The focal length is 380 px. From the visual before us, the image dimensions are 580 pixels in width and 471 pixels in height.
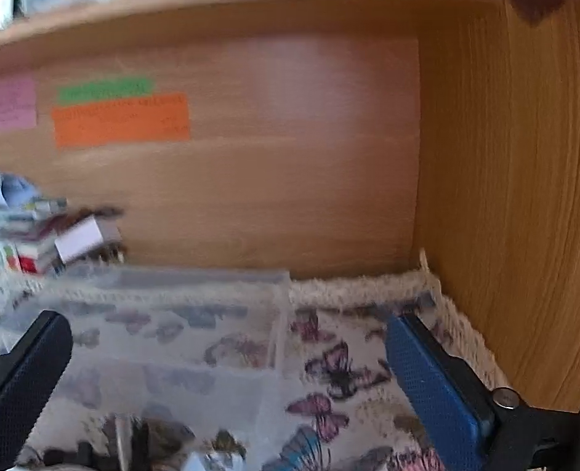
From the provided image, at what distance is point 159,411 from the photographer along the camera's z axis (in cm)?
27.3

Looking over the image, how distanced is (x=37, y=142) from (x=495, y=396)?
59.3 cm

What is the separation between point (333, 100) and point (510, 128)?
0.820ft

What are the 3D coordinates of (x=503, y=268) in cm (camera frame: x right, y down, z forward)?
(19.2, 3.2, 30.1)

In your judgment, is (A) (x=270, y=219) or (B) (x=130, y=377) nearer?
(B) (x=130, y=377)

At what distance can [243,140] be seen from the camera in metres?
0.482

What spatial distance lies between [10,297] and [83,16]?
1.264 ft

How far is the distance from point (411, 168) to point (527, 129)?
25.4cm

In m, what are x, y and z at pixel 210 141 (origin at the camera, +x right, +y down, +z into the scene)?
(-0.103, -0.124, 0.480)

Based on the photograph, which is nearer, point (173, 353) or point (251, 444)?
point (251, 444)

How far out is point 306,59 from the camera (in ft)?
1.465

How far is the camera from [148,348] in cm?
37.1

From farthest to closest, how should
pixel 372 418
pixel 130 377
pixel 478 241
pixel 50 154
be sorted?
pixel 50 154 → pixel 478 241 → pixel 372 418 → pixel 130 377

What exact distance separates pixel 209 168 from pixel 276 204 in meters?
0.103

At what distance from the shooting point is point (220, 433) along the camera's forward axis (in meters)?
0.274

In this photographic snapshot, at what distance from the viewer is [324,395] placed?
0.319m

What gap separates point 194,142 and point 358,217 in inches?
9.62

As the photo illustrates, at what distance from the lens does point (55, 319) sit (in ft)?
0.300

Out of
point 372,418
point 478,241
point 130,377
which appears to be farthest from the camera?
point 478,241

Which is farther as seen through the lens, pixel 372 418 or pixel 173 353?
pixel 173 353

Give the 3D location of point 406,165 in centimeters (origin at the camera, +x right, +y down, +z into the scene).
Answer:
(16.3, -9.3, 50.1)

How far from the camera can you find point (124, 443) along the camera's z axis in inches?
9.40

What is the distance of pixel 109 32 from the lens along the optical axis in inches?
11.61
